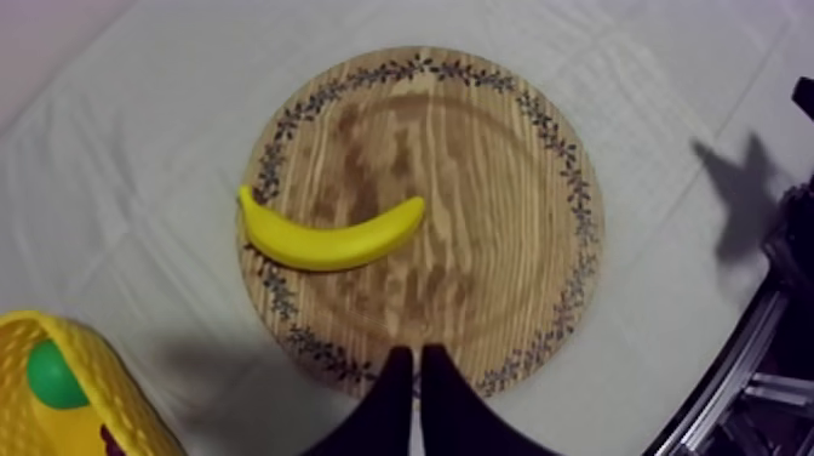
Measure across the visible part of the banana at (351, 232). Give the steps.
Actual span ≈ 12.4 cm
Endpoints: (246, 226), (408, 236)
Span in pixels = √((408 − 246)² + (236 − 226)²) = 162 px
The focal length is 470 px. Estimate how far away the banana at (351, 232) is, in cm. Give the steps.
Distance = focal length × actual span / span in pixels = 470 × 12.4 / 162 = 36.0 cm
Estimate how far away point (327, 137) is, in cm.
37.5
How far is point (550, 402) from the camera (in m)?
0.351
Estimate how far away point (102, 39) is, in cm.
39.0
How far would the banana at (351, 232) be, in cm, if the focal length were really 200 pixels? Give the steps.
Distance = focal length × actual span / span in pixels = 200 × 12.4 / 162 = 15.3 cm
